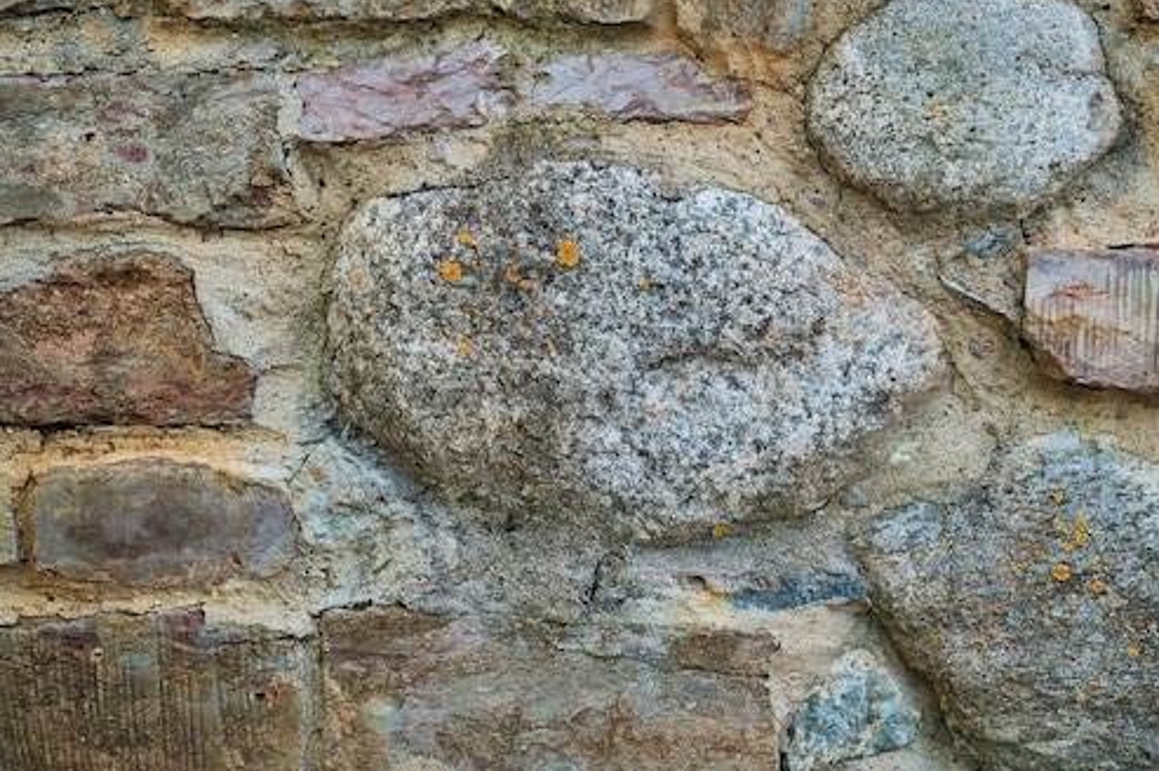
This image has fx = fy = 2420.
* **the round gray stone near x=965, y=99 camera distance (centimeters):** 143
